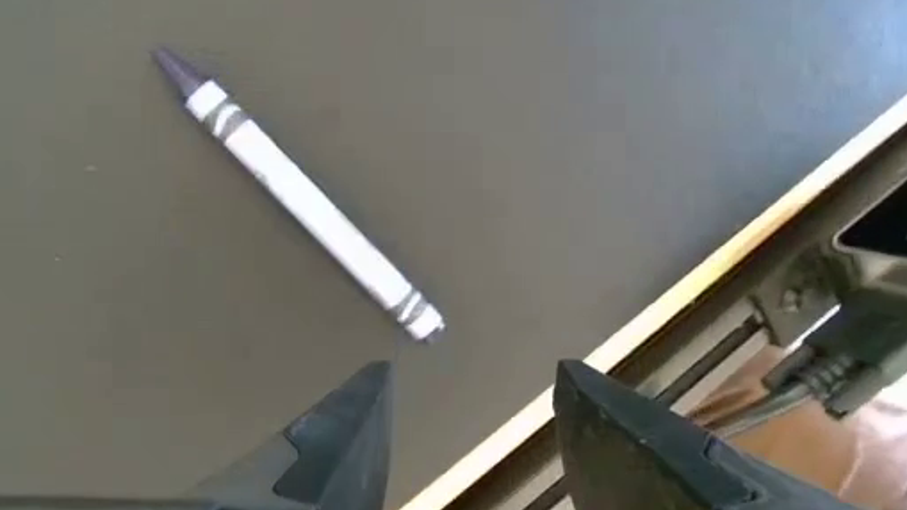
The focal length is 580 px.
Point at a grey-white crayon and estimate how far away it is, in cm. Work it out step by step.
Location: (209, 104)
Opposite edges: (156, 50), (437, 334)
Size in pixels = √((437 - 156)² + (334 - 50)²) = 400 px
True size ≈ 9.7 cm
Distance = focal length · true size / size in pixels = 580 · 9.7 / 400 = 14.1 cm
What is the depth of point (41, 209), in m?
0.128
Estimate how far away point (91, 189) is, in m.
0.130
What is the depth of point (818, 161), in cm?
18.3
